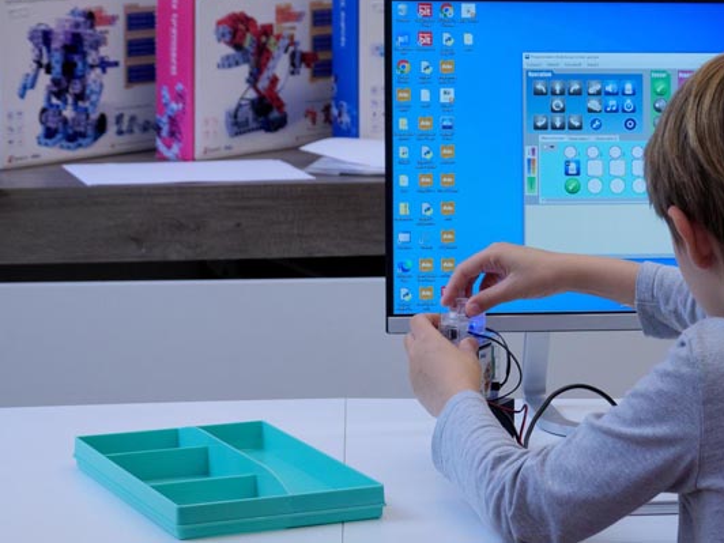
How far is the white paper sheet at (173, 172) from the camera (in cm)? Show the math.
Endpoints: (71, 175), (303, 170)
Actual size ≈ 30.4 cm
Size in pixels = √((303 − 71)² + (175 − 170)²) = 232 px
Focal length ≈ 2590 px
Depth = focal length × actual size ÷ size in pixels = 2590 × 30.4 ÷ 232 = 339.4 cm
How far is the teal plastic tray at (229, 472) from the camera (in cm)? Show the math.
Endpoints: (75, 439), (384, 505)
Actual size ≈ 28.2 cm
Size in pixels = √((384 − 75)² + (505 − 439)²) = 316 px
Depth = focal length × actual size ÷ size in pixels = 2590 × 28.2 ÷ 316 = 231.1 cm
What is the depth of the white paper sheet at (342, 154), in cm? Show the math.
Endpoints: (299, 148), (384, 150)
Actual size ≈ 11.6 cm
Size in pixels = √((384 − 299)² + (150 − 148)²) = 85 px
Depth = focal length × actual size ÷ size in pixels = 2590 × 11.6 ÷ 85 = 353.5 cm
